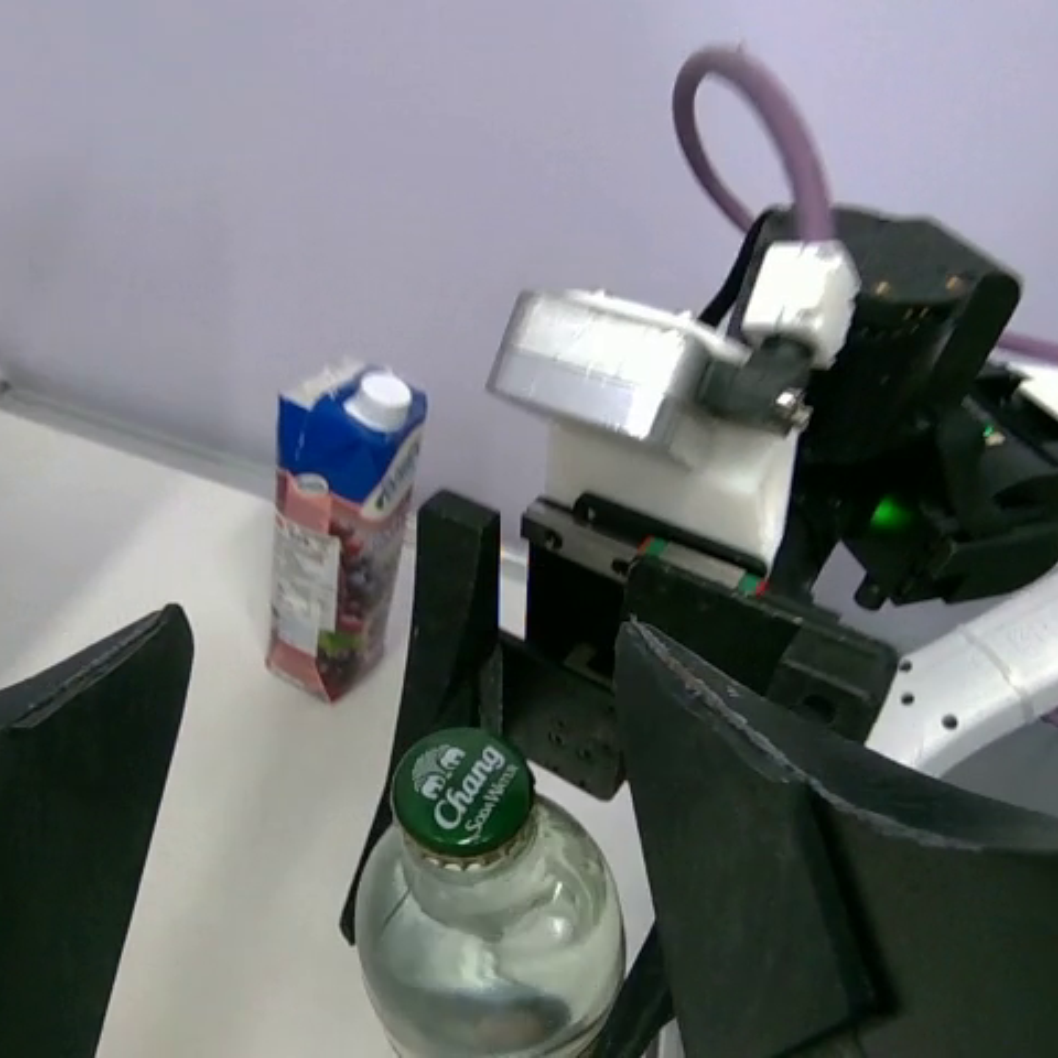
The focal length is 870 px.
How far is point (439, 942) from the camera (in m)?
0.18
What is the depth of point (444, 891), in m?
0.17
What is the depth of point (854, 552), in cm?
30.0
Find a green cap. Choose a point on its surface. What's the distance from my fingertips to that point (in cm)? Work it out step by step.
Where the fingertips would meet: at (401, 637), depth ~ 14.9 cm
Green cap: at (461, 792), depth ~ 16.7 cm
Ahead = object depth - fingertip depth = 16.7 - 14.9 = 1.8 cm
Right of the fingertips ~ 1.1 cm
Down from the fingertips ~ 3.2 cm
Total distance = sqrt(ahead**2 + right**2 + down**2) = sqrt(1.8**2 + 1.1**2 + 3.2**2) = 3.8 cm
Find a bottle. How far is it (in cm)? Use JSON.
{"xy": [490, 926], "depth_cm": 17.5}
